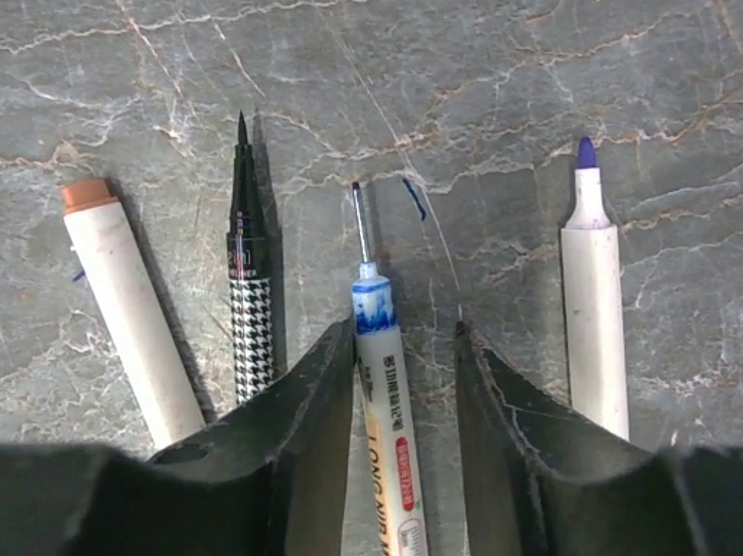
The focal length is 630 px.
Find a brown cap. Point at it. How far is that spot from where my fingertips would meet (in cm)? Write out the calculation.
Where the fingertips would meet: pixel (404, 333), depth ≈ 15.0 cm
Brown cap: pixel (84, 195), depth ≈ 14.8 cm
Forward = object depth - fingertip depth = 14.8 - 15.0 = -0.2 cm
Right of the fingertips ≈ -7.6 cm
Down from the fingertips ≈ -3.3 cm
Straight-line distance = √(forward² + right² + down²) = √((-0.2)² + (-7.6)² + (-3.3)²) = 8.3 cm
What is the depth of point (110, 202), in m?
0.147
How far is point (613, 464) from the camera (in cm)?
6.9
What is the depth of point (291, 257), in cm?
15.3
